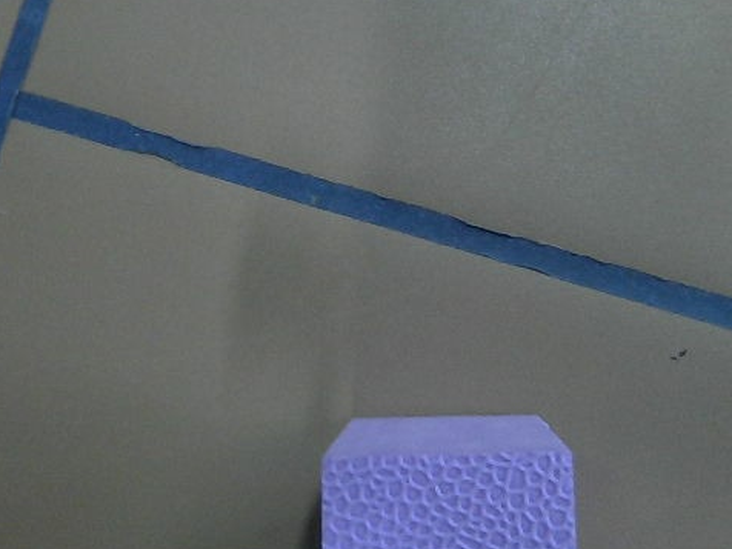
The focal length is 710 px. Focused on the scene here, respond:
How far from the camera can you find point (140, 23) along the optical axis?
247mm

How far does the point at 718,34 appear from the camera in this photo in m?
0.228

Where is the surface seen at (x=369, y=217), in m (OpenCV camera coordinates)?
(0.001, -0.019, 0.236)

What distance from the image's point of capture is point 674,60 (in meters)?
0.229

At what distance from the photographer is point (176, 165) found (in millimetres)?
243

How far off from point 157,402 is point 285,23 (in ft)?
0.439

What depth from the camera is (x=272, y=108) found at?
24.1 cm

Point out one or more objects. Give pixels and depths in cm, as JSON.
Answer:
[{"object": "purple block", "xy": [451, 520], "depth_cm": 17.0}]

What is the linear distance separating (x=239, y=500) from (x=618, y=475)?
122mm

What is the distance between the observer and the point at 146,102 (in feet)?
0.805

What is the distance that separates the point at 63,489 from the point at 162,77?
0.461 feet

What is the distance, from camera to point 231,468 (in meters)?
0.237

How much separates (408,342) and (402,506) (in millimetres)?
70

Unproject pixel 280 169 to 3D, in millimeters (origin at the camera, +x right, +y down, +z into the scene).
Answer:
(-29, -35, 240)

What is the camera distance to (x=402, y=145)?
9.31 inches
